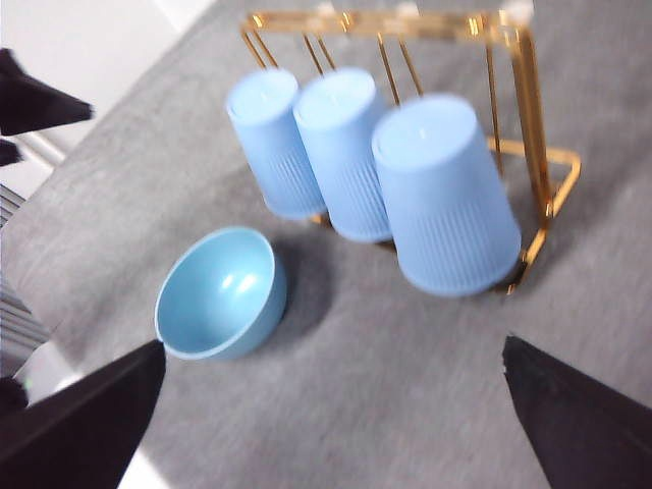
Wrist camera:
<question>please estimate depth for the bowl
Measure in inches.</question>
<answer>16.9 inches</answer>
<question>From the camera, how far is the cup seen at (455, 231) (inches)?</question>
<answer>10.0 inches</answer>
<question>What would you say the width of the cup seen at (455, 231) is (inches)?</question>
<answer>2.5 inches</answer>
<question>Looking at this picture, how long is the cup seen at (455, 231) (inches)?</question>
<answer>4.7 inches</answer>
